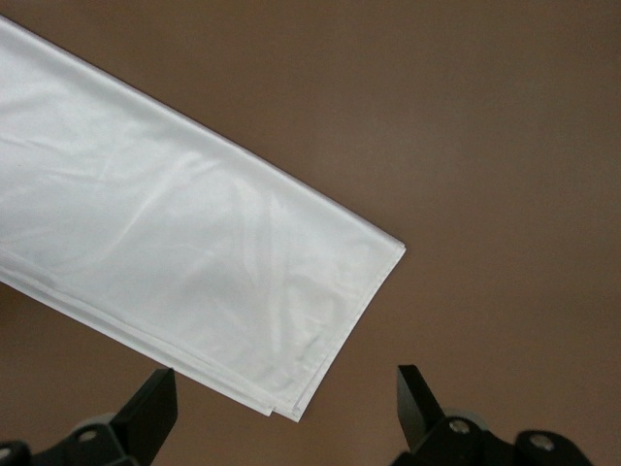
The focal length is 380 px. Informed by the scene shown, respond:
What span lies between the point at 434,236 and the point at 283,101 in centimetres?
30.8

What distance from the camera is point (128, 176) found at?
1.857 ft

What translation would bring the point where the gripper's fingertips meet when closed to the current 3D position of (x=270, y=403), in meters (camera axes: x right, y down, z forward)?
(-0.060, 0.218, 0.452)

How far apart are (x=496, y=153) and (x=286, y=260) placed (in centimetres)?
36.0

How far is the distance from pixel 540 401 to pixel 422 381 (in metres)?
0.64

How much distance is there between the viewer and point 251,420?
621 mm

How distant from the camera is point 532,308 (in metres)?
0.60

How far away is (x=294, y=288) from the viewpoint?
1.936ft

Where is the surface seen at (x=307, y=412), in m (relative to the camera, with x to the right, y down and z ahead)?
(-0.010, 0.295, 0.620)

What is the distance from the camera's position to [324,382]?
61.4 cm

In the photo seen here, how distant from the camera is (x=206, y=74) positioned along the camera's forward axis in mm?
549

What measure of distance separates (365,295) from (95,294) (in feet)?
1.39

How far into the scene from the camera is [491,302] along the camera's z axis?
0.60 meters

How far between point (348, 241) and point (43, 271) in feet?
1.57

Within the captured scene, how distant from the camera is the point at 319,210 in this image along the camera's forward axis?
22.59 inches

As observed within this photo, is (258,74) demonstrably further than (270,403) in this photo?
No

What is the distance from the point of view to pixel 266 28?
0.54m

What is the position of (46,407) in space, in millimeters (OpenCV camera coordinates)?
(-436, 282, 608)

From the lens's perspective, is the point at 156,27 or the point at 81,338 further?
the point at 81,338

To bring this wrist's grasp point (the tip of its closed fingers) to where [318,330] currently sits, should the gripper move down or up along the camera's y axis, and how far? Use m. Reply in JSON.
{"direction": "down", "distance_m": 0.094}

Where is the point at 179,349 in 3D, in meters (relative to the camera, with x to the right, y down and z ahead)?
(-0.214, 0.186, 0.601)

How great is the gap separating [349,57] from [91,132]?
1.312 feet

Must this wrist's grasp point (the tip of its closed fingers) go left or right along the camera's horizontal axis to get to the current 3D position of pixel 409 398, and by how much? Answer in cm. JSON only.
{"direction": "right", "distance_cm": 4.4}

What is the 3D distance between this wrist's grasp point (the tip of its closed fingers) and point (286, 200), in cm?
42.4
